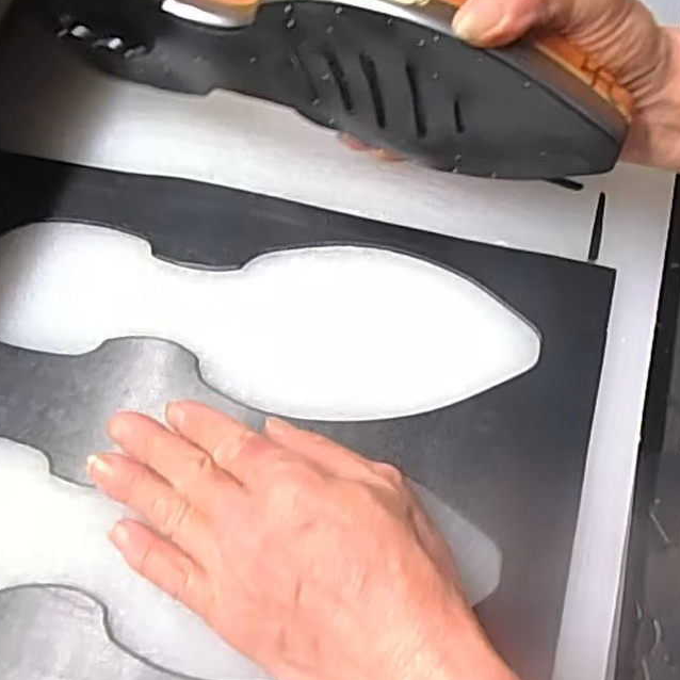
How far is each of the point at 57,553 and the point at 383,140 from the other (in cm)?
24.7

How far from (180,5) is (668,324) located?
0.305 meters

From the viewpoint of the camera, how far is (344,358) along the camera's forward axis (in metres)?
0.361

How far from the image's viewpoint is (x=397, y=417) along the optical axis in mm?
344

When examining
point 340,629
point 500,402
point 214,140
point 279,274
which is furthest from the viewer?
point 214,140

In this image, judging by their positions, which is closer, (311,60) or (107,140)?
(311,60)

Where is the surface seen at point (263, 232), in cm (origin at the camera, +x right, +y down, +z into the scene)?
(-4.1, -5.8, 39.0)

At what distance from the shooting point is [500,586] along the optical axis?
0.997ft

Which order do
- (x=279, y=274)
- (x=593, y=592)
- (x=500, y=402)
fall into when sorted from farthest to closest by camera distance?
(x=279, y=274) → (x=500, y=402) → (x=593, y=592)

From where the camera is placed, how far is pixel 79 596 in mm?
313

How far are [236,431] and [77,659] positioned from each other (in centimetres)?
11.2

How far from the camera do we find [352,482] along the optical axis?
28.8 cm

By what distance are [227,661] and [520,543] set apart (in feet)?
0.442

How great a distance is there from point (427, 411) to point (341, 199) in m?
0.132

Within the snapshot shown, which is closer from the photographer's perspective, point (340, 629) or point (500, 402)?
point (340, 629)

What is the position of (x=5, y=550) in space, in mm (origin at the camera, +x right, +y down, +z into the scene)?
(-149, 94, 329)

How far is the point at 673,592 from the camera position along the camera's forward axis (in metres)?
0.332

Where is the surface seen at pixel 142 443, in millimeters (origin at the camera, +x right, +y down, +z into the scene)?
(-88, 46, 326)

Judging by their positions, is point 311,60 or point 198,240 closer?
point 311,60

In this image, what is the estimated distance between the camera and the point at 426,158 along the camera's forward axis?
361 millimetres

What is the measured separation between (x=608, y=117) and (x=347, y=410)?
175 millimetres

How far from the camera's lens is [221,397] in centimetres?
35.1

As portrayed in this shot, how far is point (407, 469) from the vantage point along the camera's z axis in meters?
0.332
